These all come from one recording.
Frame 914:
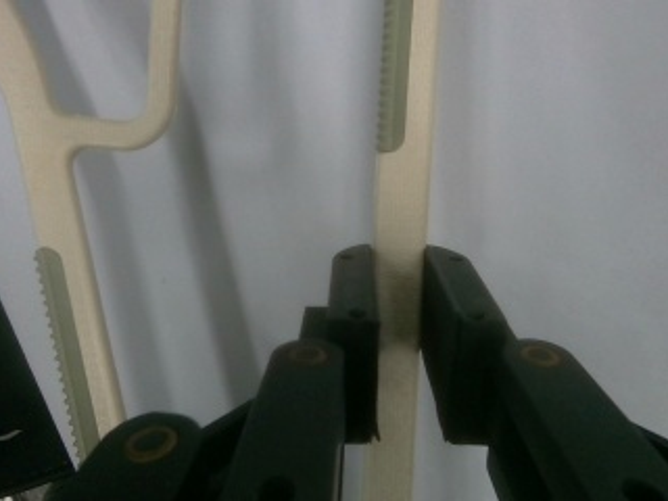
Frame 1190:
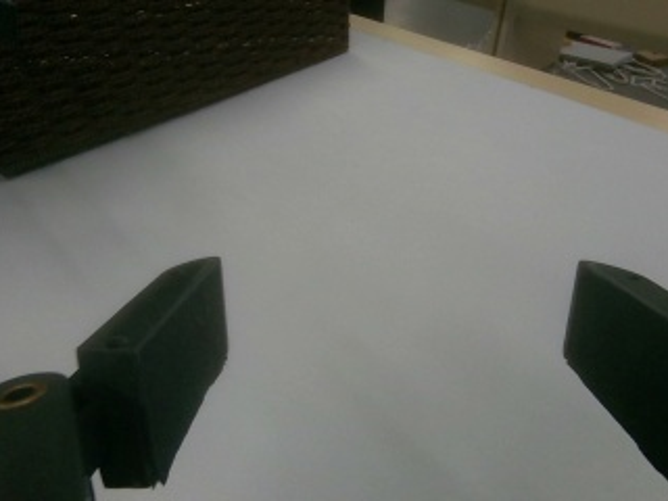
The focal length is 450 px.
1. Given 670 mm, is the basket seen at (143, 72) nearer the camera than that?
Yes.
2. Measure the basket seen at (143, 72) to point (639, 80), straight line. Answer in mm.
~2071 mm.
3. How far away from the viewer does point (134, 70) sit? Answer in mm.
~373 mm.
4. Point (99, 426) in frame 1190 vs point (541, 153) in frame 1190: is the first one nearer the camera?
Yes.
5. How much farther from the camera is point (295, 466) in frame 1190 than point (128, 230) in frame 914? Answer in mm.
56 mm.
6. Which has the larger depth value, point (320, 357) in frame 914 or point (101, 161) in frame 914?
Point (101, 161) in frame 914.
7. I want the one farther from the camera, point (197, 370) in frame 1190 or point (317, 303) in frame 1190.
Point (317, 303) in frame 1190.
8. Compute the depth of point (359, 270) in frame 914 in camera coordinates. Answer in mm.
~89 mm.
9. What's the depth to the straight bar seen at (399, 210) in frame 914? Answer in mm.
~90 mm.
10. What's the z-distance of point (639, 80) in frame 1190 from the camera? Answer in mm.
~1791 mm.
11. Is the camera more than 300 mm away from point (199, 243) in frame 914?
No.
